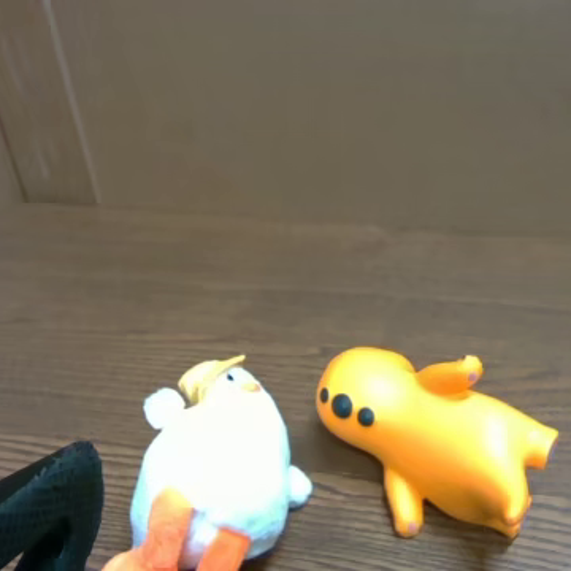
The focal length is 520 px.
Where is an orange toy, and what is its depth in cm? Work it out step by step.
Location: (452, 441)
Opposite edges: (341, 438), (549, 455)
Span in pixels = sqrt((549 - 341)^2 + (455 - 438)^2) = 209 px
True span ≈ 11.2 cm
Distance from the camera = focal length * true span / span in pixels = 520 * 11.2 / 209 = 27.9 cm
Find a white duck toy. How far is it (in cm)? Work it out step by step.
Location: (216, 457)
Opposite edges: (132, 503), (285, 434)
Span in pixels = sqrt((285 - 132)^2 + (503 - 434)^2) = 168 px
True span ≈ 8.0 cm
Distance from the camera = focal length * true span / span in pixels = 520 * 8.0 / 168 = 24.8 cm
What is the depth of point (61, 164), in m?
0.652
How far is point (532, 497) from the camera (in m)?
0.295
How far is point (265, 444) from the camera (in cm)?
25.7
